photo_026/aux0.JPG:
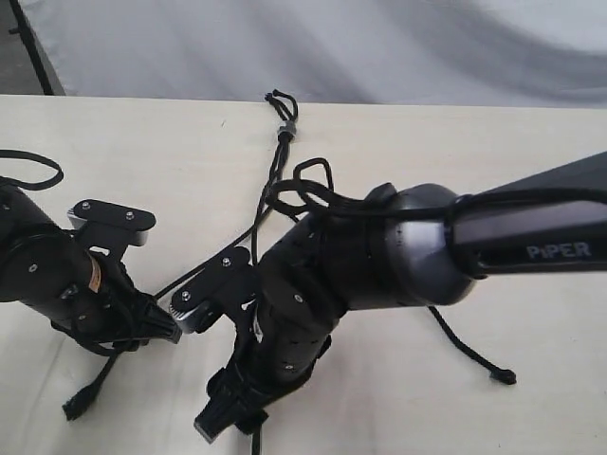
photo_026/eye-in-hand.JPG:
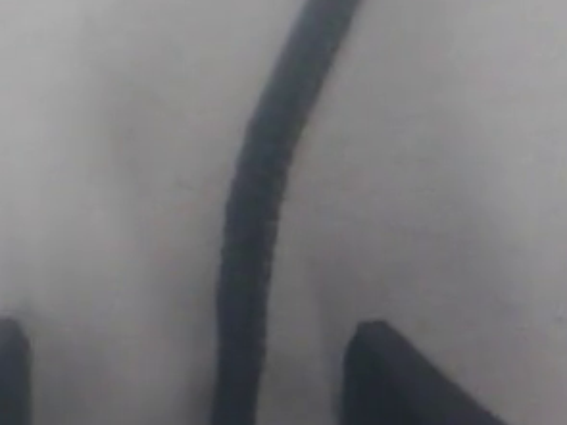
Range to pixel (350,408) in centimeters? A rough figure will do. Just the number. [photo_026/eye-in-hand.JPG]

12

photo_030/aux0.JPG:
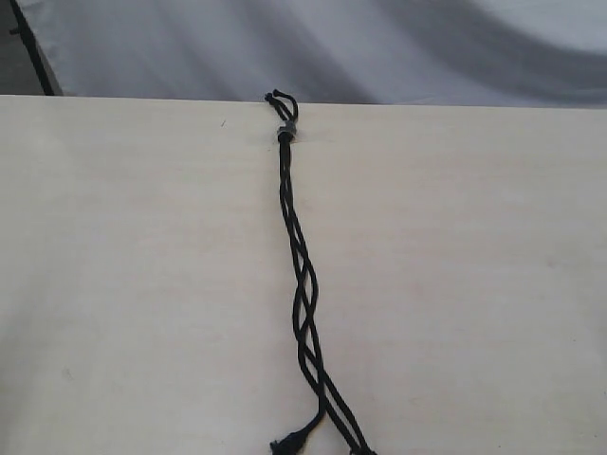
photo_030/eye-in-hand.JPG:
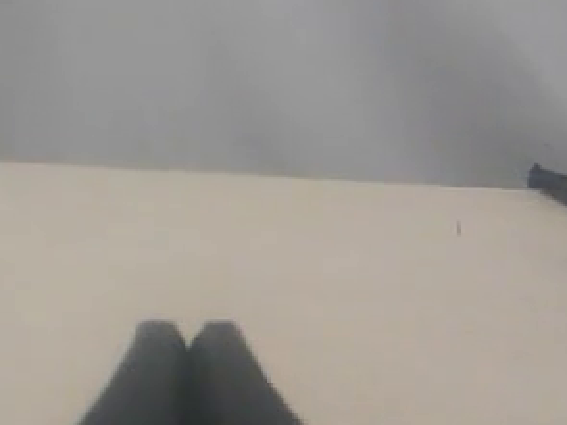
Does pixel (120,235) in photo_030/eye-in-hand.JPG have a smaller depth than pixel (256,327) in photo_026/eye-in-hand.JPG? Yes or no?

No

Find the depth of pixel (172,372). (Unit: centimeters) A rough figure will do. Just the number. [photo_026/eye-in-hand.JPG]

13

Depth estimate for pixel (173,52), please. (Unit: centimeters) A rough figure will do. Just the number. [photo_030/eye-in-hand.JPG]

78

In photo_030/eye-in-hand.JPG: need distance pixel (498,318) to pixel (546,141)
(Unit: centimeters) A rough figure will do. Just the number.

30

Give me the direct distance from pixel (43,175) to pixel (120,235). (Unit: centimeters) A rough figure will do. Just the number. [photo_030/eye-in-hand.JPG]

12

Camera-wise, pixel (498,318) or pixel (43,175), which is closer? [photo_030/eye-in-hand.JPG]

pixel (498,318)

